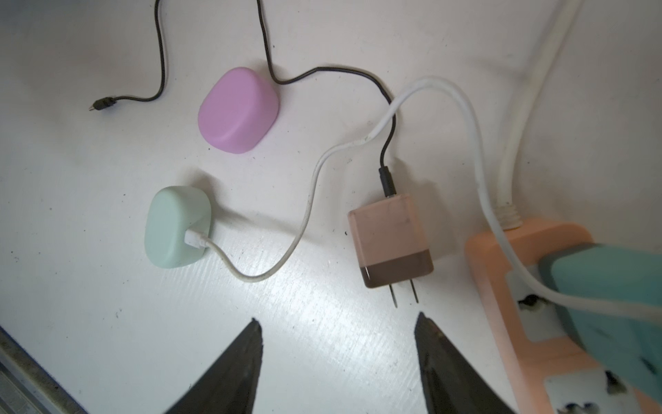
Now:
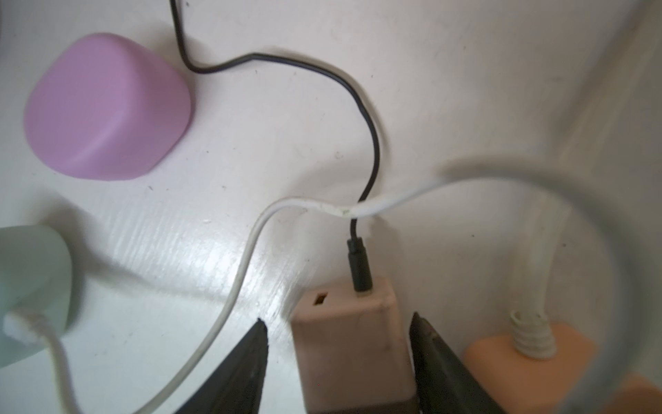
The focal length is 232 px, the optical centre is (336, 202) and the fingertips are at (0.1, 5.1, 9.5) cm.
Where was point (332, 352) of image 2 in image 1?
[374, 227]
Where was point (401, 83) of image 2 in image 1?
[407, 73]
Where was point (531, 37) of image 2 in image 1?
[488, 31]
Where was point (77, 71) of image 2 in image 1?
[226, 89]
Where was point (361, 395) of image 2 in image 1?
[393, 250]
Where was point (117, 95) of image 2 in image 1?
[246, 99]
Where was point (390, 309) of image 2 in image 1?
[407, 198]
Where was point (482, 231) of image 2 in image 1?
[469, 159]
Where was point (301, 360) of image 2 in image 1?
[355, 235]
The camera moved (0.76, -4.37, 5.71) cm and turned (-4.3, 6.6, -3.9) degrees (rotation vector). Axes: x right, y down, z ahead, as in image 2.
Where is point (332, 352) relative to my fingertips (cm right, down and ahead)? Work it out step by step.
Match in image 1: (374, 227)
Lens distortion: small
Without the rotation = (374, 227) rotated by (4.3, -6.6, 3.9) degrees = (346, 211)
Parallax in y = 211 − 352 = -141 px
Pixels from centre = 211 − 202 = 9 px
Depth = (focal length × move down − pixels from centre × move ahead) ÷ parallax = (232 × (-4.37) − 9 × 5.71) ÷ (-141) = (-1013.84 − 51.39) ÷ (-141) = -1065.23 ÷ (-141) = 7.6 cm
Right of the camera ≈ -0.1 cm
Down from the camera ≈ 4.5 cm
Offset = (right, down, depth) − fingertips = (-0.1, 4.5, 7.6) − (0.1, 5.1, 9.5) = (-0.2, -0.6, -1.9) cm
Between the fingers? maybe
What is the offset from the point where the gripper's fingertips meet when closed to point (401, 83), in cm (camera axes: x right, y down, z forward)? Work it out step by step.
Match in image 1: (407, 73)
Lens distortion: small, but non-square pixels can throw off triangulation
Depth ≈ 10.0 cm
Right of the camera ≈ 2.8 cm
Down from the camera ≈ -4.8 cm
Offset = (right, down, depth) − fingertips = (2.8, -4.8, 10.0) − (0.1, 5.1, 9.5) = (2.7, -9.9, 0.5) cm
Between the fingers? no
